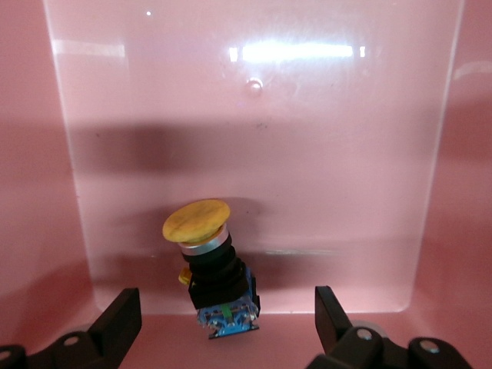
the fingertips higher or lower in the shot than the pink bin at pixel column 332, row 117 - lower
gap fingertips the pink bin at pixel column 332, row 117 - 0.117 m
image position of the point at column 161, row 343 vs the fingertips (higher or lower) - lower
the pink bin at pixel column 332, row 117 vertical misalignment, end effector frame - up by 0.098 m
